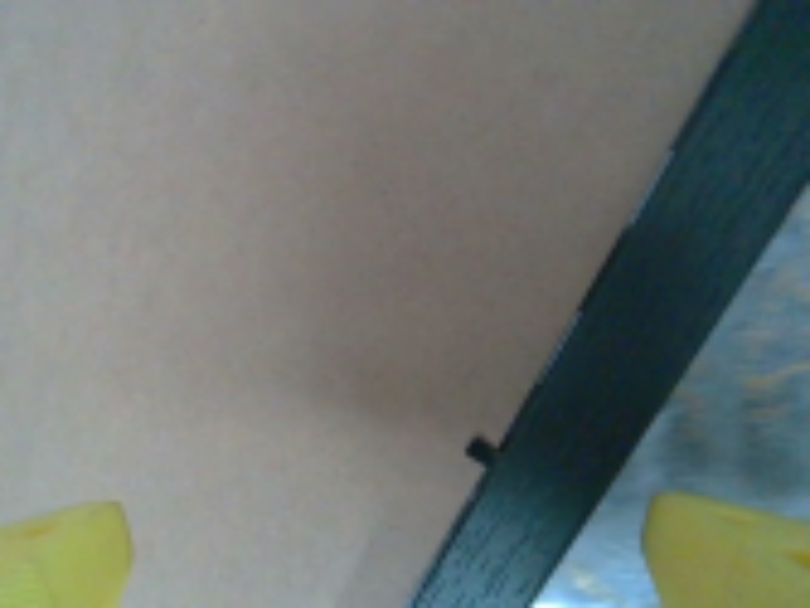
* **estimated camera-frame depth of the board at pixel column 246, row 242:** 13.7 centimetres
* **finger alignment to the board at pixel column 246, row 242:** left: 3.6 centimetres, up: 3.2 centimetres
